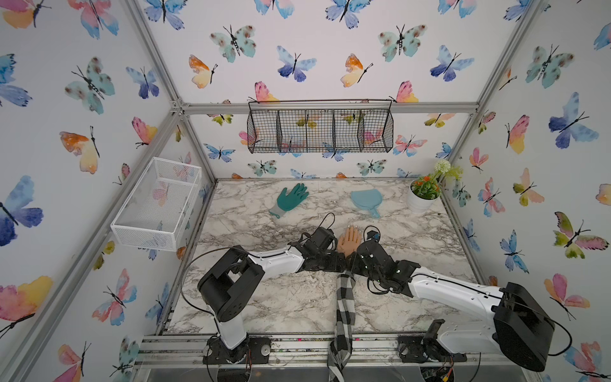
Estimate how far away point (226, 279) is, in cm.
50.4
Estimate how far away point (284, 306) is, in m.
0.844
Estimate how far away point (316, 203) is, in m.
1.140
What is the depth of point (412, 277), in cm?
57.7
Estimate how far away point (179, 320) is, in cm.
81.8
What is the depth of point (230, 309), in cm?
46.5
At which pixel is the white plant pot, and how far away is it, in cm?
(424, 196), 103.1 cm
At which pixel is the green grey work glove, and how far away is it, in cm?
(285, 202), 113.5 cm
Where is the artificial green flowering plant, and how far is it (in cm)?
(422, 186), 97.1 cm
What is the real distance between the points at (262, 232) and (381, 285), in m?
0.580
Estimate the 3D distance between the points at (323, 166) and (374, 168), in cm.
25.9
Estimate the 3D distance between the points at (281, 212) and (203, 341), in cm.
55.5
